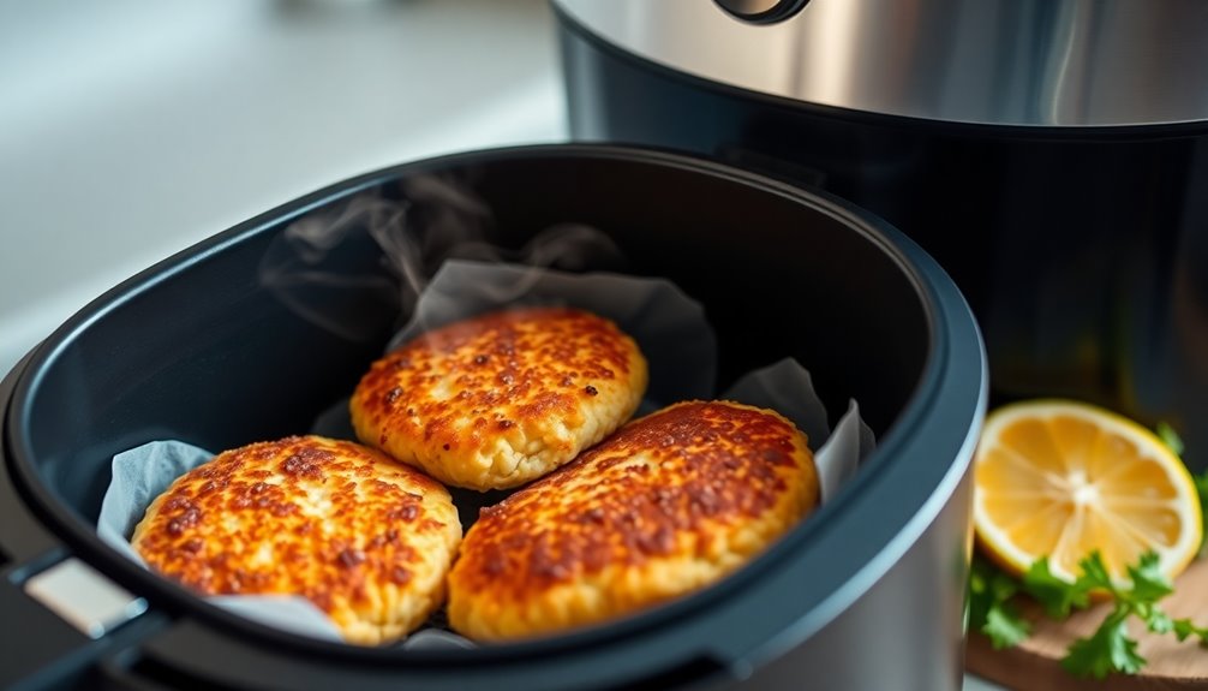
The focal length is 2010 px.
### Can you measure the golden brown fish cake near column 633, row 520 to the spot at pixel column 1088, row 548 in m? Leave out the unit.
0.164

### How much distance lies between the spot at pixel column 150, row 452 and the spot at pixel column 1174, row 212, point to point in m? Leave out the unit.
0.272

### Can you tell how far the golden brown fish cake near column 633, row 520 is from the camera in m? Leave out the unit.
0.456

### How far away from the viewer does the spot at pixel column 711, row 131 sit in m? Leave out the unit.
0.561

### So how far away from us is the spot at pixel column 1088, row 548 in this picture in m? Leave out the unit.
0.558

